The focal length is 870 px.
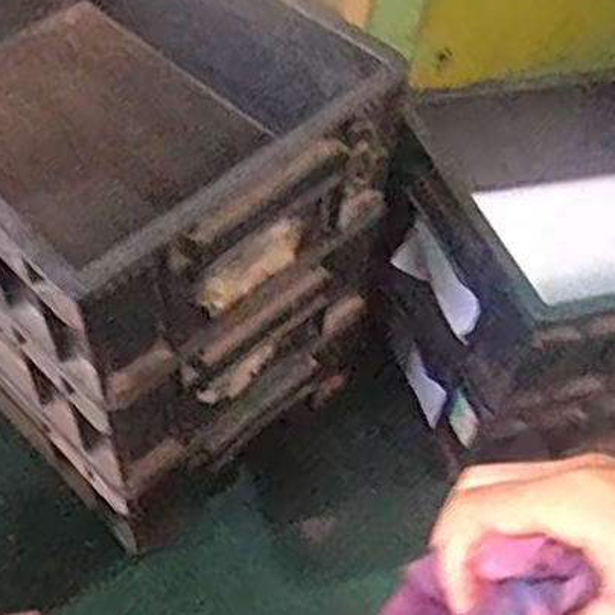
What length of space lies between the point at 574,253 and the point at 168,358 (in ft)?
1.489

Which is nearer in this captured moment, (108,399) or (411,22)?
(108,399)

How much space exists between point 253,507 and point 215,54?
1.155ft

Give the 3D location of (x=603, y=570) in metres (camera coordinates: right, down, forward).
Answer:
(0.098, 0.087, 0.294)

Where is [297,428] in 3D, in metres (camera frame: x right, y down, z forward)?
(-0.009, 0.101, 0.721)

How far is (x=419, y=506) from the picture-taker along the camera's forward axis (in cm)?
70.6

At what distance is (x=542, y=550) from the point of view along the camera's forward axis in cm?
30.1

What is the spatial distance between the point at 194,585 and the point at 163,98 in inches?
14.50

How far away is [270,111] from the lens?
1.980 ft

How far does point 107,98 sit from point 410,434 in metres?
0.365

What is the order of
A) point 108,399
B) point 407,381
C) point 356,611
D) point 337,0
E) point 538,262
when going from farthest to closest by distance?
point 538,262 → point 407,381 → point 356,611 → point 337,0 → point 108,399

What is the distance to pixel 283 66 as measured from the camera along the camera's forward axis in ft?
1.849

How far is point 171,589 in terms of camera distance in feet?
2.100

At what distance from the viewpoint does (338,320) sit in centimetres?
66.1

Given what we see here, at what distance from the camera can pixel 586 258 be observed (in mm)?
804

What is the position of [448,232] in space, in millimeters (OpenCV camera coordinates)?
(100, -54, 626)

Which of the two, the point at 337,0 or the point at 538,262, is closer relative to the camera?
the point at 337,0

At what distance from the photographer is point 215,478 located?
2.283ft

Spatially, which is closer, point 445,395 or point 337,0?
point 337,0

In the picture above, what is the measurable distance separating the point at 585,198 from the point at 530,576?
1.913 ft

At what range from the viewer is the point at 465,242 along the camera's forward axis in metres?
0.600

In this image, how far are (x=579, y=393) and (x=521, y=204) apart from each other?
0.792 feet

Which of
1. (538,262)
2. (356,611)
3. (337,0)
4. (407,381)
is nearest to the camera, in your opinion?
(337,0)
